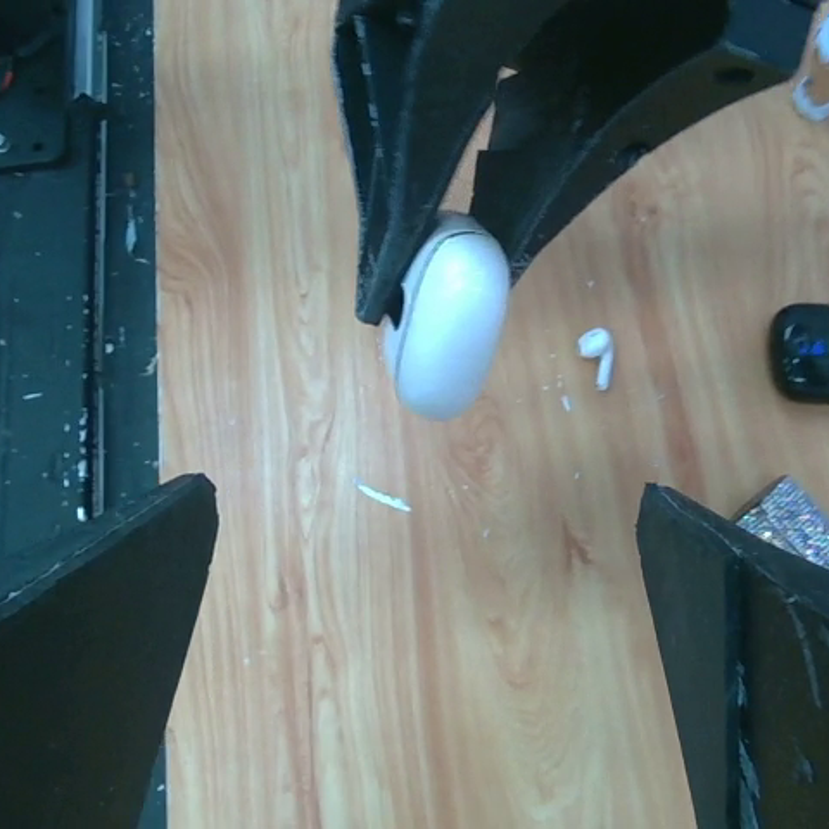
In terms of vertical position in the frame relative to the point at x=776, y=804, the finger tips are further up.
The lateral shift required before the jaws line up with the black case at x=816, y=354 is 0.19 meters right.
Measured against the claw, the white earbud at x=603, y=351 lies right.
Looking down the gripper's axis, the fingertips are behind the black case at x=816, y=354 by 0.18 meters.
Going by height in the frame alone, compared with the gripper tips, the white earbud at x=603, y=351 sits higher.
